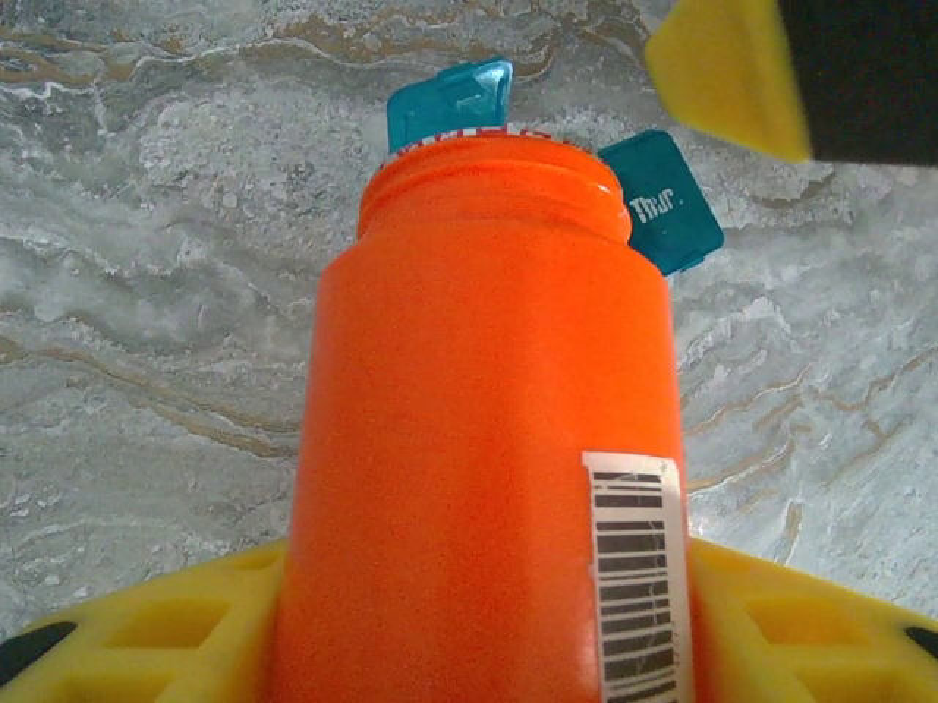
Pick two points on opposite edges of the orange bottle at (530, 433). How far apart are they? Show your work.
Actual size ≈ 4.6 cm
Opposite edges: (306, 405), (680, 452)
Size in the image = sqrt((680 - 306)^2 + (452 - 405)^2) = 377 px
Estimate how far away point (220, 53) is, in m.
0.16
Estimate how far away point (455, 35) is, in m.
0.18
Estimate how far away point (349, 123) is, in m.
0.17
